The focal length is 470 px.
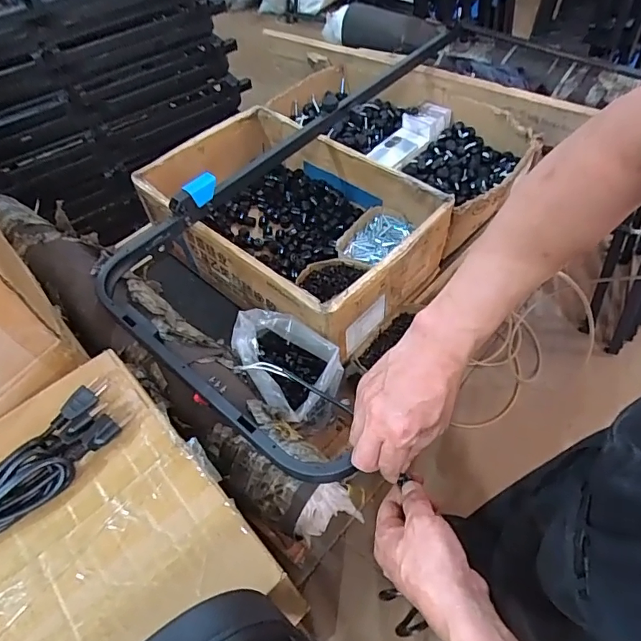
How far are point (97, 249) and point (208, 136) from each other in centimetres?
38.7

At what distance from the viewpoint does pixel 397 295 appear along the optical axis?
0.85 meters

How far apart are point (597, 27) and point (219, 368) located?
3.360ft

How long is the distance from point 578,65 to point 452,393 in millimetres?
940

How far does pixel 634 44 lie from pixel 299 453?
1134 mm

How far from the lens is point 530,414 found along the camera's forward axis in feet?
4.80

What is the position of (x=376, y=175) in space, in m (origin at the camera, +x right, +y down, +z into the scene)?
(0.108, -0.280, 0.915)

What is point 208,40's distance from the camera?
1609 millimetres

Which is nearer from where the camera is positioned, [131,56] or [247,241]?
[247,241]

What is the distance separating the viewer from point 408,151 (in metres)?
1.09

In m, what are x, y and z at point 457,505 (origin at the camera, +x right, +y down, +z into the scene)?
(0.404, 0.548, 1.399)

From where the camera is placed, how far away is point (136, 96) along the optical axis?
1.59 metres

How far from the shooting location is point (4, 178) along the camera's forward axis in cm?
151.2

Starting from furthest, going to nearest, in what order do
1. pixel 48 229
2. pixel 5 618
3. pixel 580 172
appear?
pixel 48 229 > pixel 5 618 > pixel 580 172

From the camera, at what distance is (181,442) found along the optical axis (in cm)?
49.4

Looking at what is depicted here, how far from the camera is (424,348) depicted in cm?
43.8

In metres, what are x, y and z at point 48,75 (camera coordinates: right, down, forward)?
(-0.798, -0.719, 1.388)

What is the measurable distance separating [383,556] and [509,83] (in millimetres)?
1034

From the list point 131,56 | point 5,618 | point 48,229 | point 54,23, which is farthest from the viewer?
point 131,56

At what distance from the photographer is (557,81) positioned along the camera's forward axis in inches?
40.63

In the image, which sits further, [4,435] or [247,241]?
[247,241]

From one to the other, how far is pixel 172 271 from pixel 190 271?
3.9 cm

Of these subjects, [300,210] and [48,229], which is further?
[300,210]
